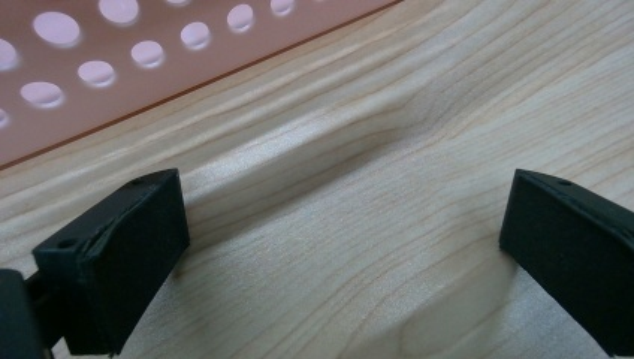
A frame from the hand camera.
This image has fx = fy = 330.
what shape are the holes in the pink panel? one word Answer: round
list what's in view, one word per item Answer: basket, tabletop, gripper
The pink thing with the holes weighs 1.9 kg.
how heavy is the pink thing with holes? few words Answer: 1.9 kg
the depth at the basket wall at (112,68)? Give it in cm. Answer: ~9.4 cm
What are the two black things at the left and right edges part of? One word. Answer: gripper
